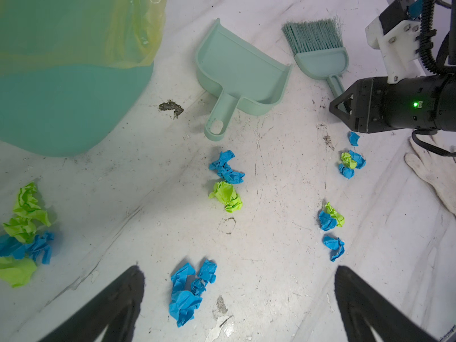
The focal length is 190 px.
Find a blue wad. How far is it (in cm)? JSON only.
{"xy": [185, 295], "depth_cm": 20.4}
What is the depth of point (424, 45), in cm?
20.9
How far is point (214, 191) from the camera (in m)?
0.24
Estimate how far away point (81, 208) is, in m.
0.21
